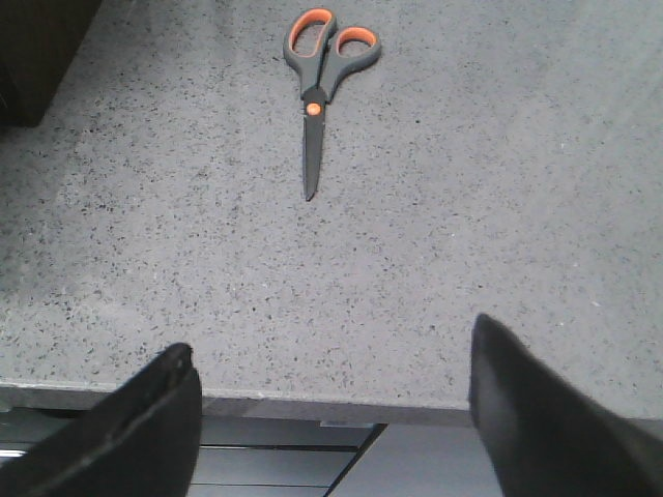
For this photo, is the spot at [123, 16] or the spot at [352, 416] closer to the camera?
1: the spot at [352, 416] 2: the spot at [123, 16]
1
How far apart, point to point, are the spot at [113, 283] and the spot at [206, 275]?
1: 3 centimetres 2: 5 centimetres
2
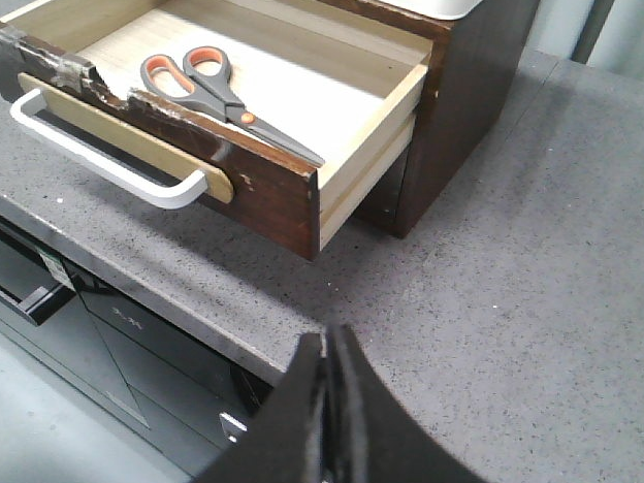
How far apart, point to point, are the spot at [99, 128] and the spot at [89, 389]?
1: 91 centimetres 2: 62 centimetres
1
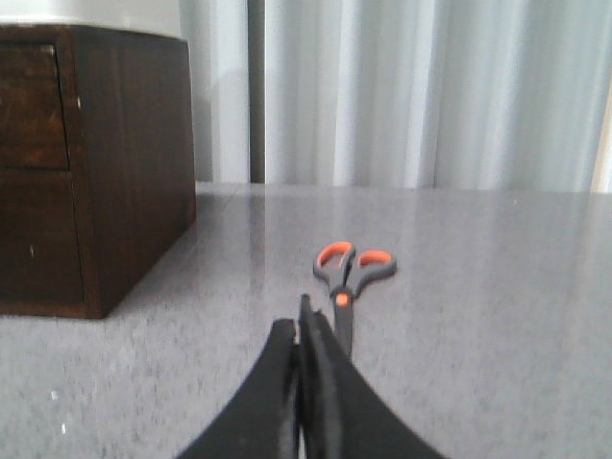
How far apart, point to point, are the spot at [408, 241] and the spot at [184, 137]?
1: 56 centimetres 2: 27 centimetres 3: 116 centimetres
2
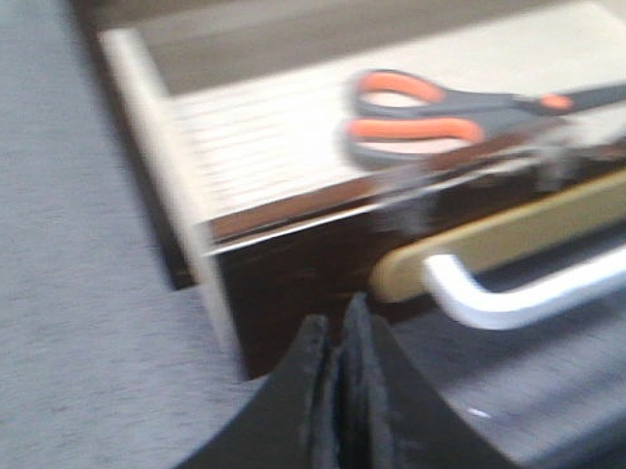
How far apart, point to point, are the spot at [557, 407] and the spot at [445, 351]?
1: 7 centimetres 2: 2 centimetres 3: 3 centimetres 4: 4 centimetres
1
